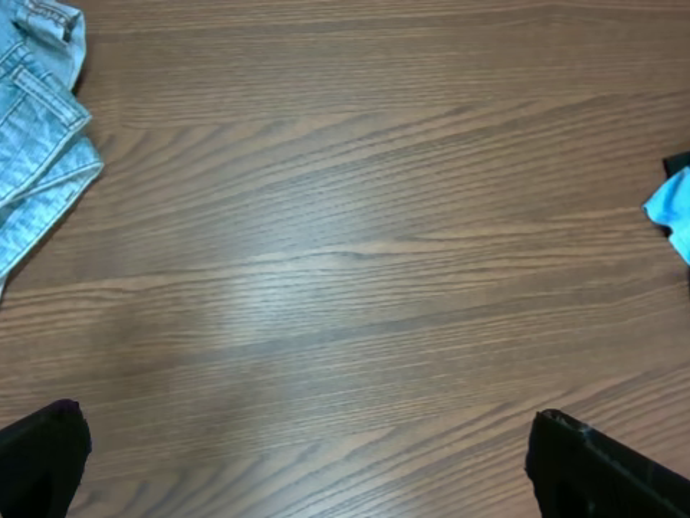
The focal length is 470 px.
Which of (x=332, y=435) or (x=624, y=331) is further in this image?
(x=624, y=331)

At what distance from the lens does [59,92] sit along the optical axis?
0.305 m

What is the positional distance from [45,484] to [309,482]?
34.7 cm

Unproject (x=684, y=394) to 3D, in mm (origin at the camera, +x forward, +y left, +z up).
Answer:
(492, -340, -137)

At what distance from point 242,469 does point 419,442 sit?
155mm

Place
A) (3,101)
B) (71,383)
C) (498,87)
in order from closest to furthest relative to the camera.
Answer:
1. (3,101)
2. (71,383)
3. (498,87)

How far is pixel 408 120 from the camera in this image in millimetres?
449

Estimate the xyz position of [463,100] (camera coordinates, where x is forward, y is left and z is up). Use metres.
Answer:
(0.466, -0.115, 0.155)

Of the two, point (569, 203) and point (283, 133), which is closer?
point (283, 133)

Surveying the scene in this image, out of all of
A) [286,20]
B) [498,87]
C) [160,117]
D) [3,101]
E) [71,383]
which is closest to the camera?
[3,101]

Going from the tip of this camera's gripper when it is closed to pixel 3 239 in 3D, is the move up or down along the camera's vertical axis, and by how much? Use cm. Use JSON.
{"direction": "up", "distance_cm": 4.8}

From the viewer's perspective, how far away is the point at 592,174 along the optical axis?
1.618 ft

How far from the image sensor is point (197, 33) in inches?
16.02

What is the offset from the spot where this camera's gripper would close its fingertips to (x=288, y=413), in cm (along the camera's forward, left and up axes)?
(29.7, 4.0, -9.7)

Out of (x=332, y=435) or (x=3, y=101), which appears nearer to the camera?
(x=3, y=101)

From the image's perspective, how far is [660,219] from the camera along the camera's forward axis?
1.648ft

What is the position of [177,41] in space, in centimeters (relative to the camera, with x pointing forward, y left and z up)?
(40.2, 14.9, 19.3)

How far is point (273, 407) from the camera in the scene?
38.9cm

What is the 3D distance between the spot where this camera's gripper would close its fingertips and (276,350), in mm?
307

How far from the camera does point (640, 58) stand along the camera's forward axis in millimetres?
525

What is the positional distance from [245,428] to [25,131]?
276mm

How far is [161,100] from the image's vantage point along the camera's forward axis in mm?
393

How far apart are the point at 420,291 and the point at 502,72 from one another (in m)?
0.239

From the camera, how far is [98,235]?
368 mm

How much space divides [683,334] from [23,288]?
620mm

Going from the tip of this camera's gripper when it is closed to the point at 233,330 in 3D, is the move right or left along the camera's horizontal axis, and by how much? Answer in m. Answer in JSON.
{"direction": "left", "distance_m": 0.086}

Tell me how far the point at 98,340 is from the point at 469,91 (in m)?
0.408
